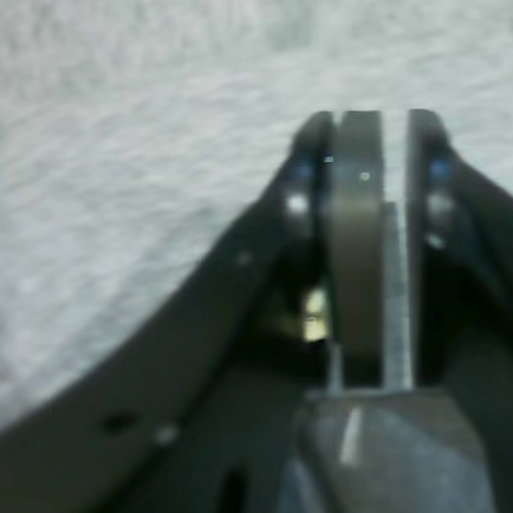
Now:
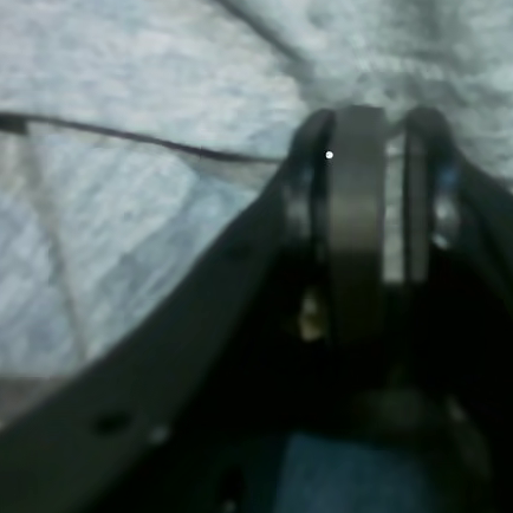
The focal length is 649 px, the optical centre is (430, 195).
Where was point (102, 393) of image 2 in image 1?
on the gripper
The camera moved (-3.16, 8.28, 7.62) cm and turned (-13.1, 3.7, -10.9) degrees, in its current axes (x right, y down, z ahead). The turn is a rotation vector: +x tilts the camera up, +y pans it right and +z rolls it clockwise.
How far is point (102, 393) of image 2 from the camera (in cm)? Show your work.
Match in image 1: it moves with the camera, so can't triangulate
Depth ≈ 6.1 cm
